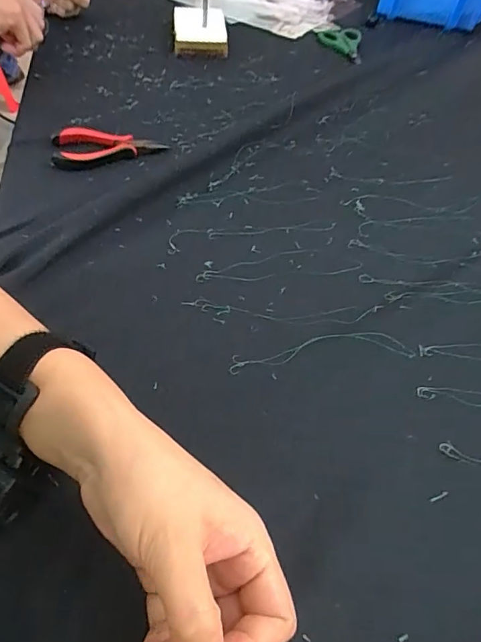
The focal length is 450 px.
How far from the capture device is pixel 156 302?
1.235 feet

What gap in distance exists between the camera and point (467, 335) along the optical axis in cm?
39.1

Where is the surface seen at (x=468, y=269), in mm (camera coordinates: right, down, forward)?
(207, -44, 438)

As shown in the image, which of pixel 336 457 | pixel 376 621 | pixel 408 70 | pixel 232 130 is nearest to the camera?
pixel 376 621

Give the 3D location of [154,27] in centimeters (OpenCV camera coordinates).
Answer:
(-12.4, -40.3, 66.6)

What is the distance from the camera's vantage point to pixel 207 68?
60.2 centimetres

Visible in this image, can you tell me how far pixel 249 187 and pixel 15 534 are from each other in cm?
38.0

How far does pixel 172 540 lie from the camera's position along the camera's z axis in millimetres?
171

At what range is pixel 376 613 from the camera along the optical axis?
25.4 centimetres

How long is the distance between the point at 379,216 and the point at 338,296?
0.124 meters

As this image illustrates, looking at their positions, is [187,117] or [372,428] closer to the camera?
[372,428]

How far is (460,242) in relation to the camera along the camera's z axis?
0.460m

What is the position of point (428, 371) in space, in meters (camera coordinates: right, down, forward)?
(0.147, 0.042, 0.367)

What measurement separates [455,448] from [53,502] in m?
0.276

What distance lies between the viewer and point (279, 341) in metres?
0.364

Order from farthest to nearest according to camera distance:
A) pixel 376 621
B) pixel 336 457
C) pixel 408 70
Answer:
pixel 408 70
pixel 336 457
pixel 376 621

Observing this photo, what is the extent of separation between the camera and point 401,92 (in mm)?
635

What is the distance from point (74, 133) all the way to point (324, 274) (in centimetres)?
30.0

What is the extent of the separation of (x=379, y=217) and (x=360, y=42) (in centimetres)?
34.7

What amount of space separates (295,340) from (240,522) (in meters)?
0.191

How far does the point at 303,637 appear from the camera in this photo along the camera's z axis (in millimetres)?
240

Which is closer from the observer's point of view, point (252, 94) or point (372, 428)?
point (372, 428)

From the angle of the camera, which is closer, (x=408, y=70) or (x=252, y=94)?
(x=252, y=94)
